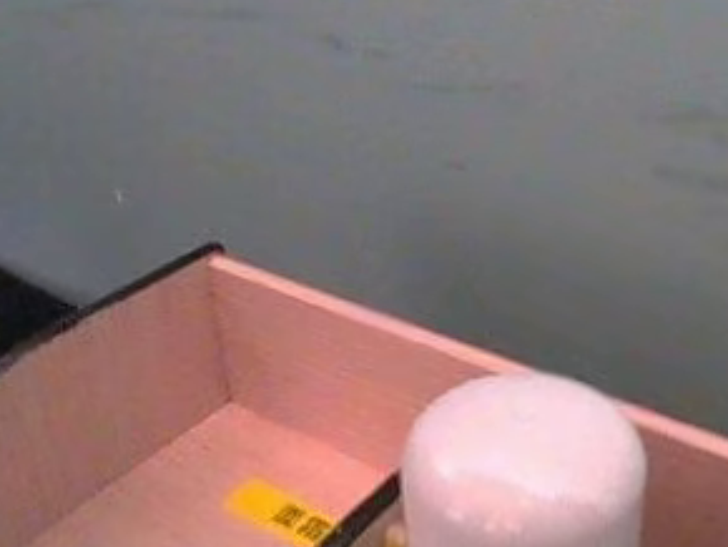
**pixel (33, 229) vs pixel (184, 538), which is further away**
pixel (33, 229)

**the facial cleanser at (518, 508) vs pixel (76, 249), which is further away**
pixel (76, 249)

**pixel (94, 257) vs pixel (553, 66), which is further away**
pixel (94, 257)

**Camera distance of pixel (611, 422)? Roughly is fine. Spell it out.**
five inches

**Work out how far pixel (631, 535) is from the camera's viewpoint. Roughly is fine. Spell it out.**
five inches

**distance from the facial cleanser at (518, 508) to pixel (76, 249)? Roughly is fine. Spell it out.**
eighteen inches

